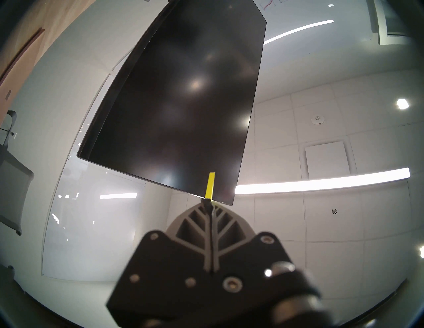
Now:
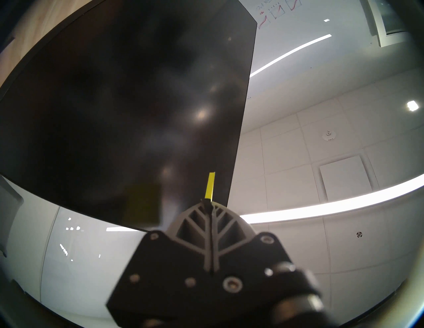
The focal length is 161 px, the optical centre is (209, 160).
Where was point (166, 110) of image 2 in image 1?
[206, 118]
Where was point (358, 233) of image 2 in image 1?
[333, 210]
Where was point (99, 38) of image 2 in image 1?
[163, 64]
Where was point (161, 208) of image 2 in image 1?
[204, 182]
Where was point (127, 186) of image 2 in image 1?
[188, 169]
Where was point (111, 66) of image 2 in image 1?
[174, 89]
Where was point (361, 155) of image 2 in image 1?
[345, 141]
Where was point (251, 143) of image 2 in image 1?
hidden
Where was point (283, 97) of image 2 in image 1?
[279, 77]
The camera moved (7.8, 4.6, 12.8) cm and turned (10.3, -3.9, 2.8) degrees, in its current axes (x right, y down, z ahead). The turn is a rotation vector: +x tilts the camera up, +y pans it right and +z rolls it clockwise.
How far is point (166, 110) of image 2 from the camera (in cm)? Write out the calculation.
Same point in image 1: (206, 118)
Lens distortion: small
With the camera's turn undone = (206, 118) rotated by (-10.3, 3.9, -2.8) degrees = (216, 148)
Disparity in x = 216 − 166 = 50 px
Pixels from centre = 216 − 209 = 7 px
Depth = (focal length × move right − pixels from centre × move ahead) / disparity = (161 × 7.8 − 7 × 12.8) / 50 = (1255.8 − 89.6) / 50 = 1166.2 / 50 = 23.3 cm
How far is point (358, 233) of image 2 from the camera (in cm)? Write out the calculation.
Same point in image 1: (333, 210)
Lens distortion: too large to triangulate
Estimated depth ≈ 118.9 cm
